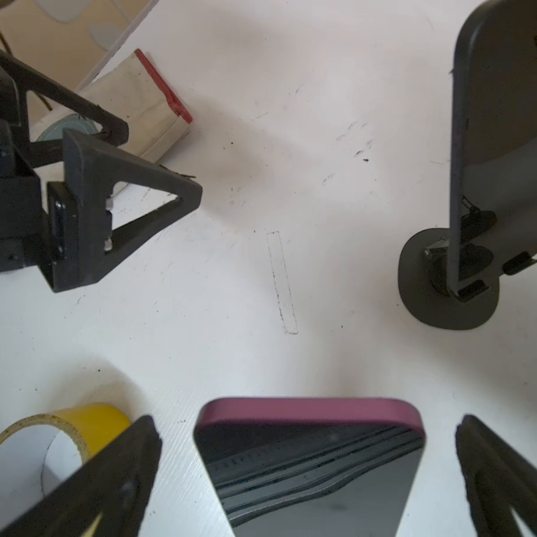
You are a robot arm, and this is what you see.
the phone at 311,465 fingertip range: 0.8 centimeters
